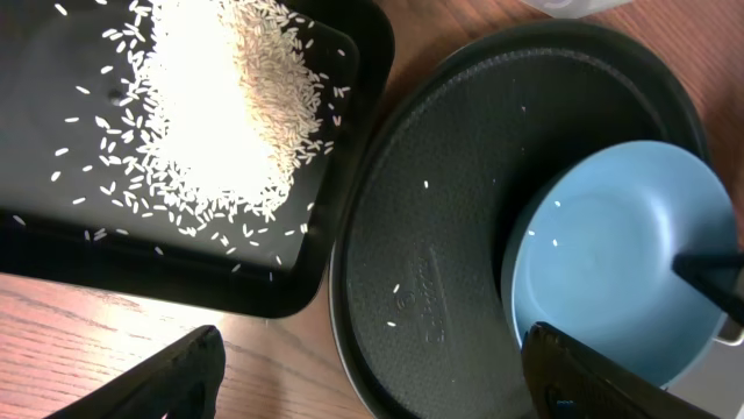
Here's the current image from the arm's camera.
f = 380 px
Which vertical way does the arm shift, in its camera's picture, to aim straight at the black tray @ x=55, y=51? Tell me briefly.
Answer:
Go up.
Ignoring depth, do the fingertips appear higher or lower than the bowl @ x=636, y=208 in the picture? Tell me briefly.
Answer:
The fingertips are lower in the picture.
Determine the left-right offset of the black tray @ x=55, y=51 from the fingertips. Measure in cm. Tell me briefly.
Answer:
Roughly 16.8 cm left for the black tray @ x=55, y=51.
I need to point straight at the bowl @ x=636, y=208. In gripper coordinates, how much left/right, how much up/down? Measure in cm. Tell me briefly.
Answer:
You'd move 23.1 cm right and 7.2 cm down.
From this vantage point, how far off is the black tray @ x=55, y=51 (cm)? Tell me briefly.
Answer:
Depth: 19.7 cm.
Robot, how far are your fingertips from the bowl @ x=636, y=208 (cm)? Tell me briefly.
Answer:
Around 33.2 cm to the bowl @ x=636, y=208.
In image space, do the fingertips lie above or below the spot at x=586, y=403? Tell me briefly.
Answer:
The fingertips appear above the spot at x=586, y=403 in the image.
